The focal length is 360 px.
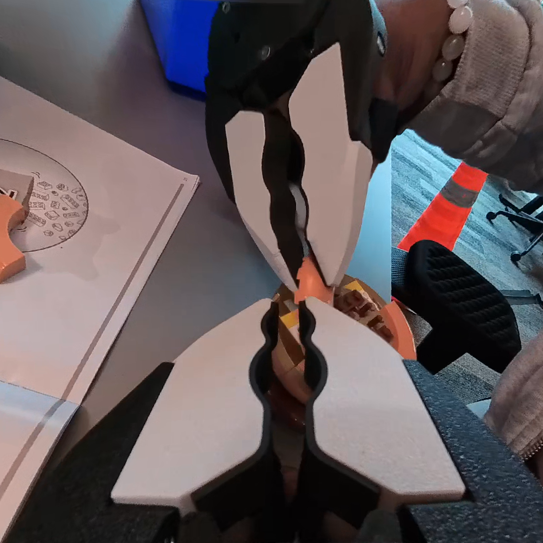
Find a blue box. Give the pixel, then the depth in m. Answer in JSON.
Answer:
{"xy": [176, 34], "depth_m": 0.334}

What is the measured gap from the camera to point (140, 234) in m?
0.24

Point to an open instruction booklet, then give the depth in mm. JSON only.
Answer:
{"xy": [15, 302], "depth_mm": 180}

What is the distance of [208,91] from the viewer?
204mm

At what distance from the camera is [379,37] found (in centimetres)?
14.9

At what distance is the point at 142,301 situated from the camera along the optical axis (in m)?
0.21

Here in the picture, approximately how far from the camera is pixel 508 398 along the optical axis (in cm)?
22.0

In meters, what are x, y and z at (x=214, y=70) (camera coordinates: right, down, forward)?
(-0.027, -0.094, 0.196)

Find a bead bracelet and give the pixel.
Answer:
(461,20)

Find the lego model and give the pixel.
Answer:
[365,314]

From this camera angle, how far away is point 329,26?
15.7 centimetres

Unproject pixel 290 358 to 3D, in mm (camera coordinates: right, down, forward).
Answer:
(9, 40, 151)

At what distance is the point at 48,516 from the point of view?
5.7 cm

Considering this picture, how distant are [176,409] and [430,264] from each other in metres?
0.40

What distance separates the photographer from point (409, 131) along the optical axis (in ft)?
10.07

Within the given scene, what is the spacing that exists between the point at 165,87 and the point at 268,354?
34.4cm
